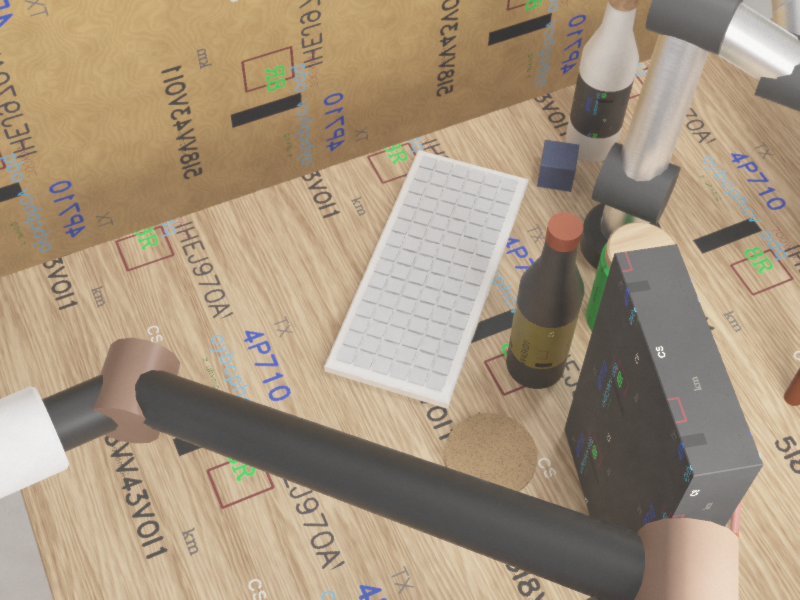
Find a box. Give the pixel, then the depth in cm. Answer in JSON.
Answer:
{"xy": [657, 403], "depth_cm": 86.0}

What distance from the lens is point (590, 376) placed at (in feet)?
3.385

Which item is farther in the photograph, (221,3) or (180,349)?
(221,3)

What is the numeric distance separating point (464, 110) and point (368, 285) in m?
0.586

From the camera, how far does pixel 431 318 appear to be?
1210 mm

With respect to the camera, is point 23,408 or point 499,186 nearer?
point 23,408

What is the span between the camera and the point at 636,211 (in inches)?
46.16

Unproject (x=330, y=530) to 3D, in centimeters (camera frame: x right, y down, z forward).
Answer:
(-6.5, 21.5, 109.6)

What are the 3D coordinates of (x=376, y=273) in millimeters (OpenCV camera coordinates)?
(-25, -28, 1240)

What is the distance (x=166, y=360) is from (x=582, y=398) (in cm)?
37.4

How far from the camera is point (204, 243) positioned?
1.276 meters

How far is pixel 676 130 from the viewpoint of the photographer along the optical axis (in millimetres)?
1121

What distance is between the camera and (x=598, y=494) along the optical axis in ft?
3.490

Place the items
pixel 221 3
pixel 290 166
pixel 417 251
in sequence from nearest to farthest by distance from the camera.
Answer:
pixel 417 251
pixel 221 3
pixel 290 166

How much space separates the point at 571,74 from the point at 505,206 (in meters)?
0.565

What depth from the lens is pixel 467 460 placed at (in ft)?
3.717

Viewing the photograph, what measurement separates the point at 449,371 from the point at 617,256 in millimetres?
311

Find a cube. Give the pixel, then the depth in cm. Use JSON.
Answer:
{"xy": [558, 165], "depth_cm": 129.3}

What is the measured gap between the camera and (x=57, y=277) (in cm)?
124.8
